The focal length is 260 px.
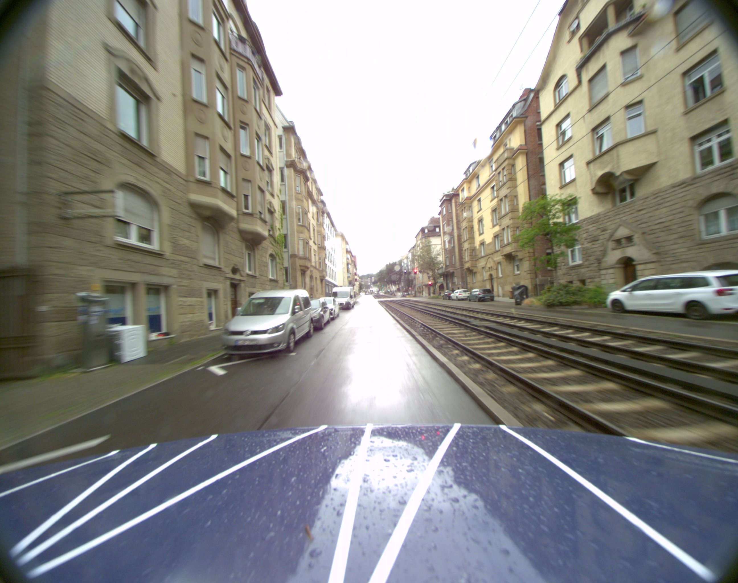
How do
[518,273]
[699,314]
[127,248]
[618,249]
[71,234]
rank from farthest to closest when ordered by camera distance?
1. [518,273]
2. [618,249]
3. [699,314]
4. [127,248]
5. [71,234]

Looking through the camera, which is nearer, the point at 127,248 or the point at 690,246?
the point at 127,248

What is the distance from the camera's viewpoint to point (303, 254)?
2647 centimetres

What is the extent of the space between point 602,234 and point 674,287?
391 inches

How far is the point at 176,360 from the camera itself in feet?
23.0

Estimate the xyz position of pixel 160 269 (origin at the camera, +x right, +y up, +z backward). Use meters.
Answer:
(-6.94, 0.83, -8.56)

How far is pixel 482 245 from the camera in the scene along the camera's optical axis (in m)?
36.9

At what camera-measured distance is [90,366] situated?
5.79m

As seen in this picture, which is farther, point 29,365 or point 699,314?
point 699,314

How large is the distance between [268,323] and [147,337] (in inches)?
176

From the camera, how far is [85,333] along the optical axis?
571cm

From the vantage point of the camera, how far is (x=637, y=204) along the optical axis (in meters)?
15.3

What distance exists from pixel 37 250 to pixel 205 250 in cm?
592

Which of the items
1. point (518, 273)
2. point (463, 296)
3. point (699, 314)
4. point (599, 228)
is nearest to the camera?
point (699, 314)

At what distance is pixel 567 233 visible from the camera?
1786 centimetres

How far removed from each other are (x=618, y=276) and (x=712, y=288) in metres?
9.33

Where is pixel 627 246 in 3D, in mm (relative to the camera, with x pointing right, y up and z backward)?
(15724, 2948, -15858)

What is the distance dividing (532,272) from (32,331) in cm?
3101

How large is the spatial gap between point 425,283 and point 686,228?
60.0 metres

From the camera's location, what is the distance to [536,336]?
27.3 feet

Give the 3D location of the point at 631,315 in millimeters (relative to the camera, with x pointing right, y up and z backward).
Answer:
(11337, -918, -11272)

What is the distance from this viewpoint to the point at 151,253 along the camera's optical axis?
336 inches

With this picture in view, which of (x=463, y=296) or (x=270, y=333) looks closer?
(x=270, y=333)
